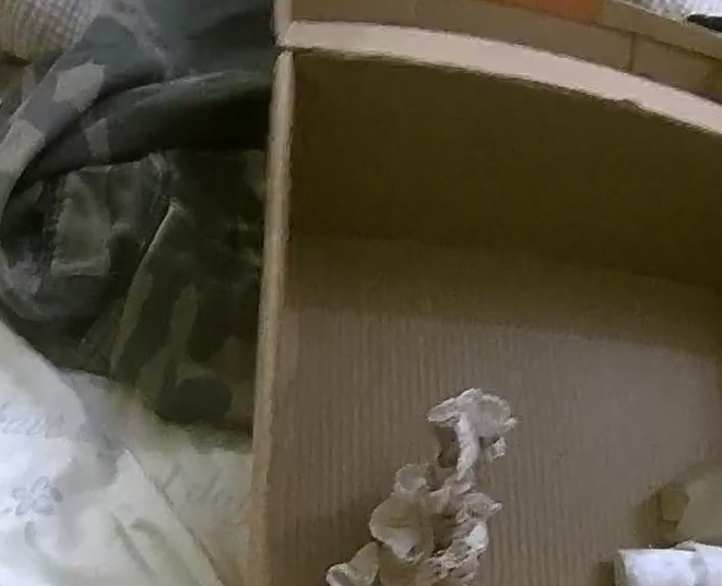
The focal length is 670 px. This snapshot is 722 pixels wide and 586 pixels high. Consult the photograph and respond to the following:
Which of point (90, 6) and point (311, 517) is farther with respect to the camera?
point (90, 6)

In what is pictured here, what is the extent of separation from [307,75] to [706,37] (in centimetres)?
30.8

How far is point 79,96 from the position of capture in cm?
28.2

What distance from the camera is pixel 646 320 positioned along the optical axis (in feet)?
1.019

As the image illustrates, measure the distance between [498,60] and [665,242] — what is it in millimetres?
120

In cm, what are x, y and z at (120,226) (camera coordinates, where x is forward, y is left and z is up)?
(26.4, 9.7, 3.1)

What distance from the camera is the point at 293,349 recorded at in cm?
27.2

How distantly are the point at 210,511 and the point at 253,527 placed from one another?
10.6cm

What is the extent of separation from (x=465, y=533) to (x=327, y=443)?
7.8 cm

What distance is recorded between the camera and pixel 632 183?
266 mm

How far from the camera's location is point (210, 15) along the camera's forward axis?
14.62 inches

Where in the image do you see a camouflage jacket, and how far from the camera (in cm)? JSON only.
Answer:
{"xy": [117, 249], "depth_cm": 25.9}

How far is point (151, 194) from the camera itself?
27.2 centimetres

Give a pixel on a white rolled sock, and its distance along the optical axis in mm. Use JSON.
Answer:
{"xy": [696, 582], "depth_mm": 228}

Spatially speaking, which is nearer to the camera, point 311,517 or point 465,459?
point 465,459

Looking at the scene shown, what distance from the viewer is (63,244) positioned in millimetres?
267

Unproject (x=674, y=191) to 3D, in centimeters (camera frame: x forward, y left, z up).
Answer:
(26.7, -13.3, 5.0)

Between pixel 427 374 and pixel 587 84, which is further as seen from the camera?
pixel 427 374

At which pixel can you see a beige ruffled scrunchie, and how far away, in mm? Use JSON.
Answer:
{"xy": [428, 533], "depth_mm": 202}

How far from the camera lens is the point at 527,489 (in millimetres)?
255
